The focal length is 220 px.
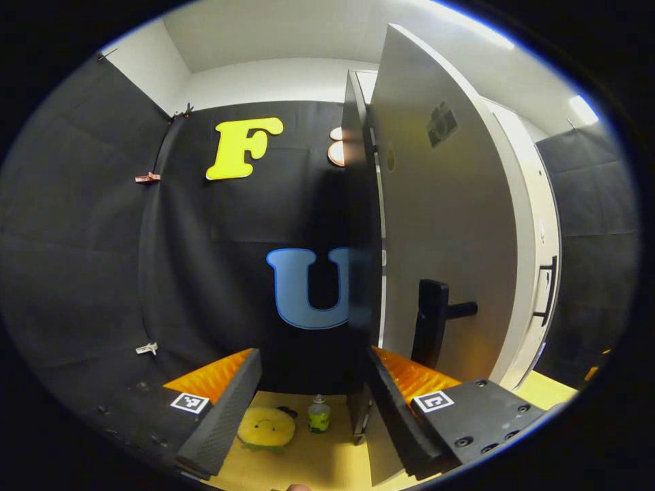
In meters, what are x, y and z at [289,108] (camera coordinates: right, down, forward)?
(-0.140, -0.629, 0.708)

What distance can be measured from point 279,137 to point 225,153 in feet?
0.689

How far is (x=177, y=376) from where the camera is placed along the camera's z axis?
1.804 ft

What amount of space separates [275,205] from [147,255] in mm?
502

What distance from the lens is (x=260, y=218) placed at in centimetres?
66.4

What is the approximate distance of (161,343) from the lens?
0.551 meters

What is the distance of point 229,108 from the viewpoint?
0.685 meters

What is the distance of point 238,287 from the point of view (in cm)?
63.7

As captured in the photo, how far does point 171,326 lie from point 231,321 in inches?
9.85

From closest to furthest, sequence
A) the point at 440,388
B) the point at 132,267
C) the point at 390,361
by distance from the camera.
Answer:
the point at 440,388 < the point at 390,361 < the point at 132,267

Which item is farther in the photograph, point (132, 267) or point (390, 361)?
point (132, 267)

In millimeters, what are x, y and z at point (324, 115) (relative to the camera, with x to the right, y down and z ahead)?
(-1, -585, 722)

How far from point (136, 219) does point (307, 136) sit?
0.708m

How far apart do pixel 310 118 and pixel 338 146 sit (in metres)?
0.190

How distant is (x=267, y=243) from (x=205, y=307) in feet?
1.079

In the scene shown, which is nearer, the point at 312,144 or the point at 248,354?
the point at 248,354

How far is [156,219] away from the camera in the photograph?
0.595m

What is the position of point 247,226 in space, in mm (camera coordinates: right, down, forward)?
(-254, -71, 657)

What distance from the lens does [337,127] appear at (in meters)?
0.724

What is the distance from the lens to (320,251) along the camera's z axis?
67.8 cm

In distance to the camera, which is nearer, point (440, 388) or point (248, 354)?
point (440, 388)

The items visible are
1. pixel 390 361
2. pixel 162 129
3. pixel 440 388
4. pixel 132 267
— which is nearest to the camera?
pixel 440 388

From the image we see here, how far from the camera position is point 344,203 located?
69.4 cm
